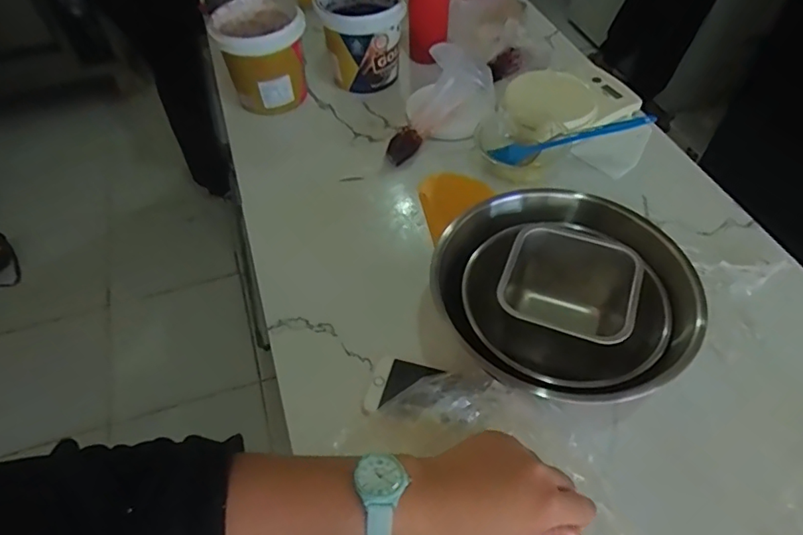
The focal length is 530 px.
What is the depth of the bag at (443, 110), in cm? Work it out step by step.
Opposite edges: (452, 43), (397, 167)
Actual size ≈ 18.1 cm
Apparent size = √((452 − 397)² + (167 − 43)²) = 136 px
Distance = focal length × actual size / apparent size = 530 × 18.1 / 136 = 70.5 cm
